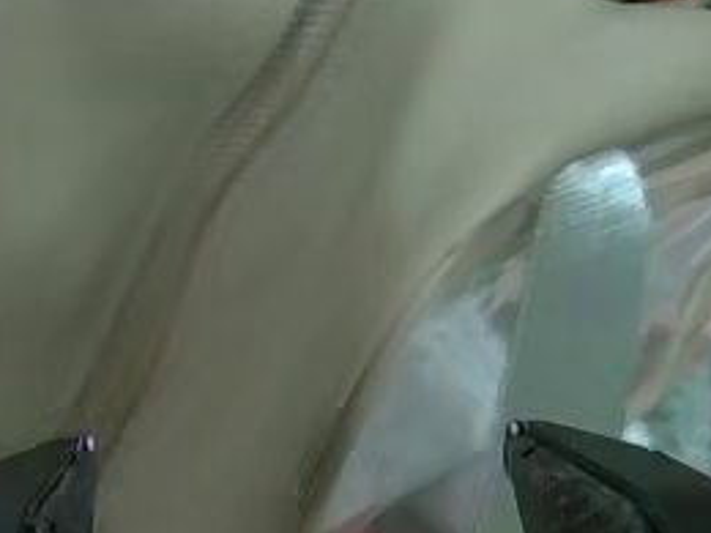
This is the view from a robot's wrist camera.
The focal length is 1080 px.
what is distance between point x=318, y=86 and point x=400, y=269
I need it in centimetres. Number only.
2.8
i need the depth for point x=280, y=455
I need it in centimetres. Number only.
12.7
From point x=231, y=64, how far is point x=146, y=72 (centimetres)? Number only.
1.1
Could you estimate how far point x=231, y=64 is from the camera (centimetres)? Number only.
13.6
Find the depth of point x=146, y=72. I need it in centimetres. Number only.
13.8
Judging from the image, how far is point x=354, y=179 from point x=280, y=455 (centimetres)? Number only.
3.4
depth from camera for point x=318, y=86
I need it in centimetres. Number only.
13.6
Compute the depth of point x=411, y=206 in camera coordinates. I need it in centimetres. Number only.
12.7
